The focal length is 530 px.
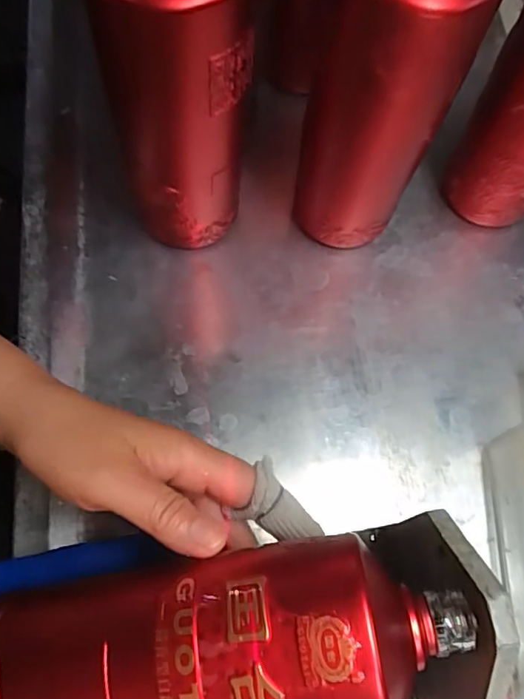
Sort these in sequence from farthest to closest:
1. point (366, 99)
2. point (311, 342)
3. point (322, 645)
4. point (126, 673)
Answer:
point (311, 342)
point (366, 99)
point (126, 673)
point (322, 645)

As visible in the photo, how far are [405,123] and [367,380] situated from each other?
0.524 ft

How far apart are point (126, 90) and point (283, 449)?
239 millimetres

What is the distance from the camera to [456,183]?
43.4cm

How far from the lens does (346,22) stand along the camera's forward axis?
0.290 m

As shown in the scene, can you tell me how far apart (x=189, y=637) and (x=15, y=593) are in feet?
0.336

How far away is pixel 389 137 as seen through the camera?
1.089 ft

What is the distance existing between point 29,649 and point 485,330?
14.02 inches

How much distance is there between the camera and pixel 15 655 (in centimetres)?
20.7

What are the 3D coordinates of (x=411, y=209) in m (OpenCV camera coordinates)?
(0.119, -0.105, 0.447)

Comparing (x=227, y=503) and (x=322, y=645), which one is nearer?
(x=322, y=645)

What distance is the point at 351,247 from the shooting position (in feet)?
1.397

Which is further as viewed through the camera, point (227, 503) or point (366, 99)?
point (366, 99)

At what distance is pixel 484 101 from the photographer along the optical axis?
0.396 m

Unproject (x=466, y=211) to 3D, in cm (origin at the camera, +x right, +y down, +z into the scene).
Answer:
(16.0, -10.1, 44.0)

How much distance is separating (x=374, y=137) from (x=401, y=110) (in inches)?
0.88

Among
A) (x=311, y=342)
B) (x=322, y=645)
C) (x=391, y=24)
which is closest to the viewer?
(x=322, y=645)

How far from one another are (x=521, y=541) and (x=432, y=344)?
0.150 meters

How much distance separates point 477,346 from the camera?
39.7 cm

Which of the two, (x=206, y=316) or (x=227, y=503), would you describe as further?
(x=206, y=316)

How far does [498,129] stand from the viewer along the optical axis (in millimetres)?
380

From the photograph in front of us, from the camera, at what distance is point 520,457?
0.323 meters

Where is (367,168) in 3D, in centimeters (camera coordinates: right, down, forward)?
(6.6, -10.8, 35.4)
